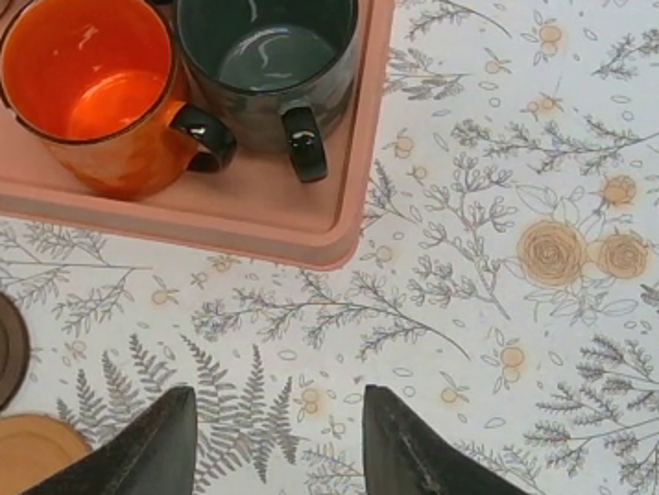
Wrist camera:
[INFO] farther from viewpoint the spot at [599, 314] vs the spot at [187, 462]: The spot at [599, 314]
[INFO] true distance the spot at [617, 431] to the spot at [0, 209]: 384 millimeters
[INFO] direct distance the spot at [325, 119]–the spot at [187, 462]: 283 millimeters
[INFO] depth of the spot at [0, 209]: 436 millimeters
